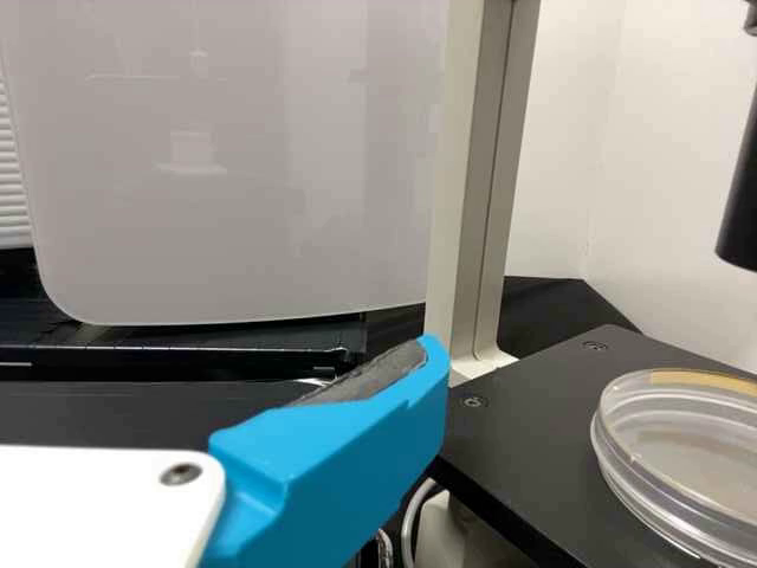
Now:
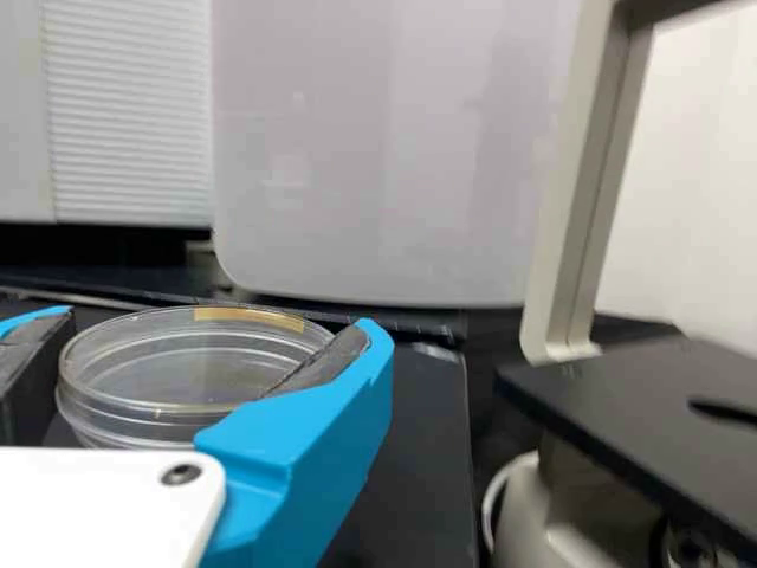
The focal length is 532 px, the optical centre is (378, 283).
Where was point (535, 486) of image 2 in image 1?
[448, 529]
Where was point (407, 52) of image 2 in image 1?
[259, 21]
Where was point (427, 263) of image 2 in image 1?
[315, 267]
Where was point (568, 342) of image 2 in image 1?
[475, 355]
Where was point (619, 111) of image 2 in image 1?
[507, 87]
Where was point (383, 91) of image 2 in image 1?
[236, 70]
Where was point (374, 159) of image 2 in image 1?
[236, 152]
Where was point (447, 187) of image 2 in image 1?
[328, 179]
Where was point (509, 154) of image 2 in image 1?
[394, 137]
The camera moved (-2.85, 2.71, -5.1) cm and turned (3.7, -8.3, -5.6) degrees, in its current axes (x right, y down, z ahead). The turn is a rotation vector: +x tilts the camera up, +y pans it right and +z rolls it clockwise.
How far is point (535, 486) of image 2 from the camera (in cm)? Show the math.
Match in image 1: (448, 529)
Lens distortion: small
With the camera's turn undone = (448, 529) rotated by (-3.7, 8.3, 5.6) degrees = (504, 590)
Disparity in y = 590 - 486 = 104 px
Pixels from centre = 590 - 283 = 307 px
Depth = (focal length * move down - pixels from centre * move ahead) / disparity = (532 * 2.71 - 307 * (-5.1)) / 104 = (1441.72 - (-1565.7)) / 104 = 3007.42 / 104 = 28.9 cm
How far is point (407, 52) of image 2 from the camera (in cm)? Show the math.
Match in image 1: (259, 21)
Lens distortion: small
With the camera's turn undone = (259, 21) rotated by (-3.7, 8.3, 5.6) degrees = (363, 60)
Disparity in x = 363 - 407 = -44 px
Pixels from centre = 363 - 378 = -15 px
Depth = (focal length * move right - pixels from centre * move ahead) / disparity = (532 * (-2.85) - (-15) * (-5.1)) / (-44) = (-1516.2 - 76.5) / (-44) = -1592.7 / (-44) = 36.2 cm
